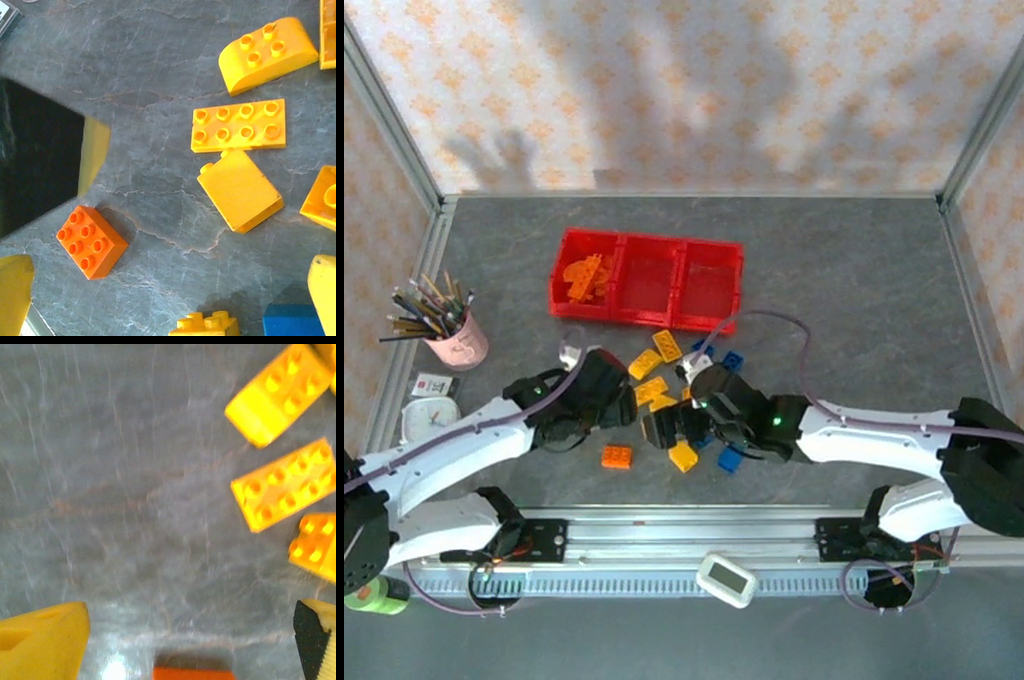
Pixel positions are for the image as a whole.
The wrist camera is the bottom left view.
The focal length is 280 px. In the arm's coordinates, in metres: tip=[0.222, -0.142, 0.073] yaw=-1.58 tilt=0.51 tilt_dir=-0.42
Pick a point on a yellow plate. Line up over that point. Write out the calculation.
Yellow plate: pixel (287, 486)
Where the gripper would land: (164, 574)
Gap right in the picture ≈ 0.072 m
Gap up in the picture ≈ 0.051 m
Picture right, in the arm's axes = (cos(yaw), sin(yaw)) = (cos(-1.58), sin(-1.58)) = (-0.009, -1.000)
Picture up, in the arm's axes = (-sin(yaw), cos(yaw)) = (1.000, -0.009)
Move = gap right × picture right + gap up × picture up = 0.072 × (-0.009, -1.000) + 0.051 × (1.000, -0.009) = (0.050, -0.072) m
Target = tip + move = (0.222, -0.142) + (0.050, -0.072) = (0.272, -0.214) m
Length of the move = √(0.050² + (-0.072)²) = 0.088 m
Lined up already (within 0.02 m)? 0.088 ≥ 0.02, so no
